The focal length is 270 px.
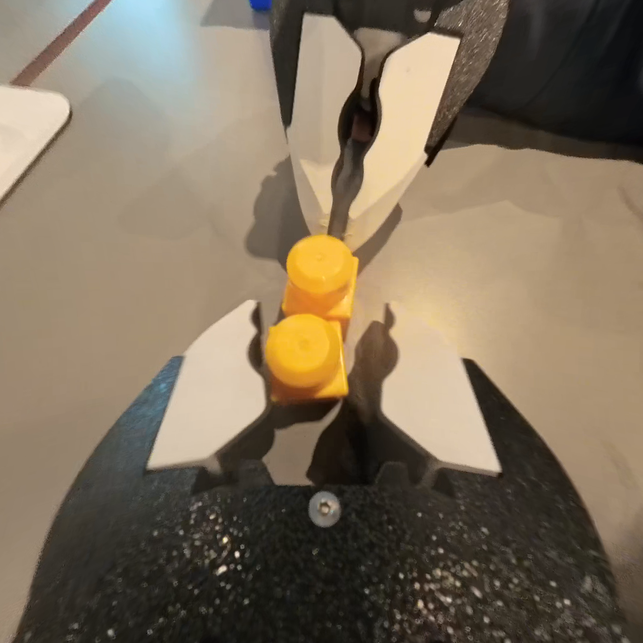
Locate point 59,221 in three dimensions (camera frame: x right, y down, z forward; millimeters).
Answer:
(-183, -69, 188)

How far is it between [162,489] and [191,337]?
0.366 feet

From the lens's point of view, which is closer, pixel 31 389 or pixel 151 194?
pixel 31 389

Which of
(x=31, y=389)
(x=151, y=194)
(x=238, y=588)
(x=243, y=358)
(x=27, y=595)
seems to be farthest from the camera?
(x=151, y=194)

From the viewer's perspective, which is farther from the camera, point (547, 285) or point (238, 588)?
point (547, 285)

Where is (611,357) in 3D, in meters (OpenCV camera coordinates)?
(0.155, 0.019, 0.145)

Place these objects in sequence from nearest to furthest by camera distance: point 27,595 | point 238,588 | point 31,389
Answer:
point 238,588 < point 27,595 < point 31,389

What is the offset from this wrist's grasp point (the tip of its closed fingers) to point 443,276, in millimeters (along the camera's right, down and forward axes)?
(74, -19, 21)

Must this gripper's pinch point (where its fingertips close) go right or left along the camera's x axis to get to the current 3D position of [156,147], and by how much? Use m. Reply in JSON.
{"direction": "left", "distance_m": 0.130}

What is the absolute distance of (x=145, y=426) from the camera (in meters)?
0.07

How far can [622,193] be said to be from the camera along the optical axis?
182mm

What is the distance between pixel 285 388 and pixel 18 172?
269 mm

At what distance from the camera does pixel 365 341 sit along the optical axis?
0.500ft

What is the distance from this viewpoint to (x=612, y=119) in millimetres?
184

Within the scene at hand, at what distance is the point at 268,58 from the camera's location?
0.25 m

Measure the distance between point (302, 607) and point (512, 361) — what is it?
0.15m

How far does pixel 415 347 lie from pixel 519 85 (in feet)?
0.71

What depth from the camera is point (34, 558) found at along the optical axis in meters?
0.12

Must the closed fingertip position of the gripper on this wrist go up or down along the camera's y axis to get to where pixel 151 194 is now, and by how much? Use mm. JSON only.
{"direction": "up", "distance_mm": 83}

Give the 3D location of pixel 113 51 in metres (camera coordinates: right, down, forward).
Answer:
(-0.199, -0.258, 0.258)

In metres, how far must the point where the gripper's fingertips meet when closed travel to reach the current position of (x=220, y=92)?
0.23

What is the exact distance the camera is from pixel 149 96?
233mm

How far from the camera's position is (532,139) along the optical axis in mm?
202

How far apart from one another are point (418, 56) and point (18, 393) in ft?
0.83

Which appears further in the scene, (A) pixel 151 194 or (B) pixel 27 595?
(A) pixel 151 194

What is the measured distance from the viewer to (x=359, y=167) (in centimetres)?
19.8

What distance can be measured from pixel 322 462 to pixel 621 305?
190mm
